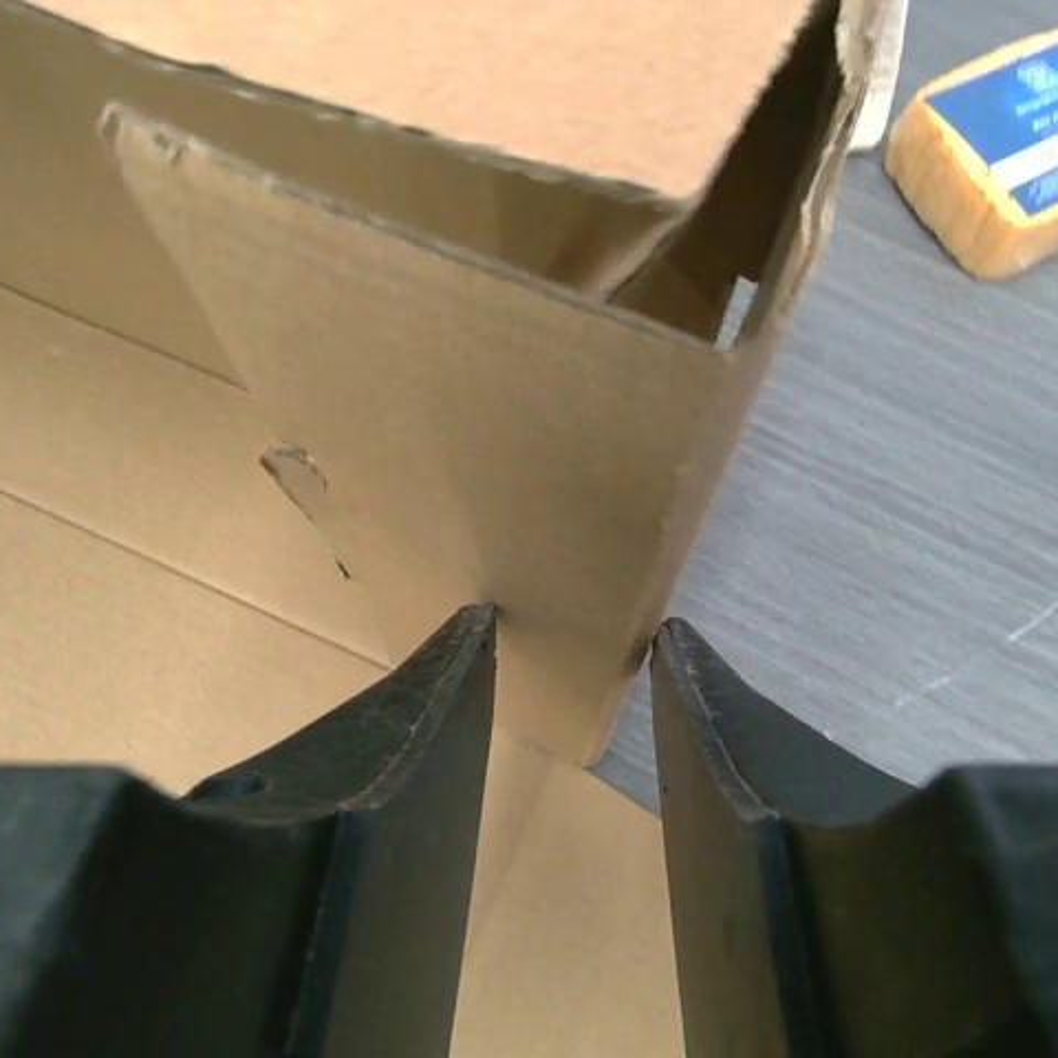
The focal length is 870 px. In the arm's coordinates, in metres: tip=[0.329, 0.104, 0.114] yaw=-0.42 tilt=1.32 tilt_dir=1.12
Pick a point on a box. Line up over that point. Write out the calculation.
Box: pixel (113, 607)
Going straight down, the gripper lands at: (569, 632)
Gap right in the image ≈ -0.119 m
Gap up in the image ≈ 0.034 m
Image right, in the arm's axes = (cos(yaw), sin(yaw)) = (cos(-0.42), sin(-0.42)) = (0.913, -0.408)
Image up, in the arm's axes = (-sin(yaw), cos(yaw)) = (0.408, 0.913)
Move = gap right · image right + gap up · image up = -0.119 · (0.913, -0.408) + 0.034 · (0.408, 0.913) = (-0.095, 0.080) m
New position = tip + move = (0.329, 0.104) + (-0.095, 0.080) = (0.234, 0.184) m
Length of the move = √((-0.095)² + 0.080²) = 0.124 m
Already lined up (within 0.02 m)? 0.124 ≥ 0.02, so no
